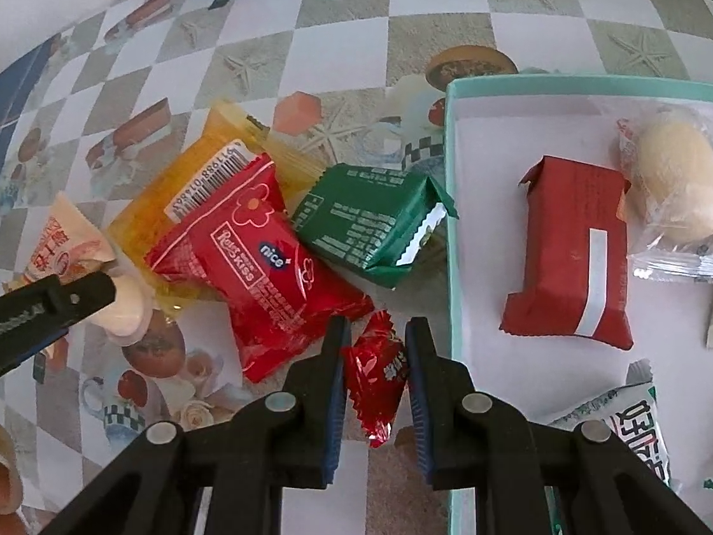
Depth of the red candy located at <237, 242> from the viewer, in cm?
14.8 cm

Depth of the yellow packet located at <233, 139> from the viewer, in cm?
17.2 cm

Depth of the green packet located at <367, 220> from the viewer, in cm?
13.8 cm

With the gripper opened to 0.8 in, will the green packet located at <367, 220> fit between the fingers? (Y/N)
N

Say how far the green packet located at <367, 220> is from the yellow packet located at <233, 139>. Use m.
0.081 m

